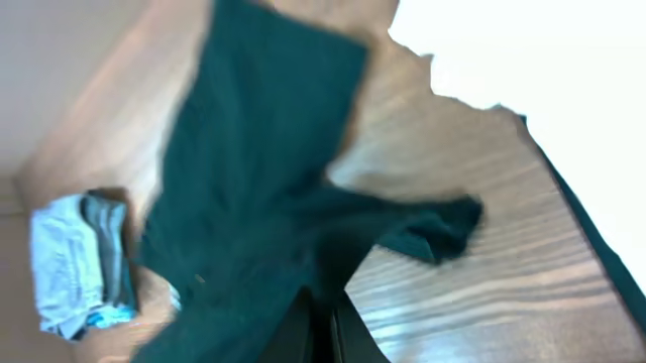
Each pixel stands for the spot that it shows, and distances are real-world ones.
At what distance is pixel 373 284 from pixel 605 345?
0.235 m

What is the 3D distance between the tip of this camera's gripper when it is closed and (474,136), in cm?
31.7

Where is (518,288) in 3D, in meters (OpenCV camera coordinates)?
(0.211, 0.115, 0.345)

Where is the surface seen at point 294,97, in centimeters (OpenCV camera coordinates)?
(-3.3, -10.9, 42.9)

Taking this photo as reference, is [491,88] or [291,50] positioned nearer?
[491,88]

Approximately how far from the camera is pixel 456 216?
0.366m

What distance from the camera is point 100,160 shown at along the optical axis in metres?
0.692

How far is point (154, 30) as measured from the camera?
0.569 m

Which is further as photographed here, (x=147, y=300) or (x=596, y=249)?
(x=147, y=300)

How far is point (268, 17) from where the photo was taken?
0.445 m

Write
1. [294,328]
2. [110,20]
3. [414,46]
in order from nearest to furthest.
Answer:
[294,328]
[414,46]
[110,20]

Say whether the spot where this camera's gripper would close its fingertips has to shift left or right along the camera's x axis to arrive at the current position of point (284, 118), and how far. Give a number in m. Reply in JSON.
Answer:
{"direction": "left", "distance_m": 0.047}

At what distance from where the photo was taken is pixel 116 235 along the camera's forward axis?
64.1 centimetres

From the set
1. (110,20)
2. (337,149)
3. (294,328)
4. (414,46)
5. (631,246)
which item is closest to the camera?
(294,328)

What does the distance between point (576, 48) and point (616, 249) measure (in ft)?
0.614

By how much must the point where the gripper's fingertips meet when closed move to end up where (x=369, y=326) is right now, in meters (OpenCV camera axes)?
(0.067, 0.158, 0.337)

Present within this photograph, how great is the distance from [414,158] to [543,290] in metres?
0.191

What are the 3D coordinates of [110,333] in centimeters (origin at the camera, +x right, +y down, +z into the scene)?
(-48.1, 35.1, 74.5)

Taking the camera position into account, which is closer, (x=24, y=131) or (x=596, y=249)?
(x=596, y=249)

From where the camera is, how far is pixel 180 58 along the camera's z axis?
547 mm

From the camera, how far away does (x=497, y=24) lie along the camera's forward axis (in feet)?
1.054

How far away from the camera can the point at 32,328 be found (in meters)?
0.807

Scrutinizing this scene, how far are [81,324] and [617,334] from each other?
836mm

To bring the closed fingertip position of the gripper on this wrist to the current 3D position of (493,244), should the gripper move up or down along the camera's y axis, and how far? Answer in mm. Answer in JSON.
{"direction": "down", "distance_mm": 35}

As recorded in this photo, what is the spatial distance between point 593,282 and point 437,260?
0.474 ft

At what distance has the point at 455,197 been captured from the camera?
0.366 metres

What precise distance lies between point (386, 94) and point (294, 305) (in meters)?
0.352
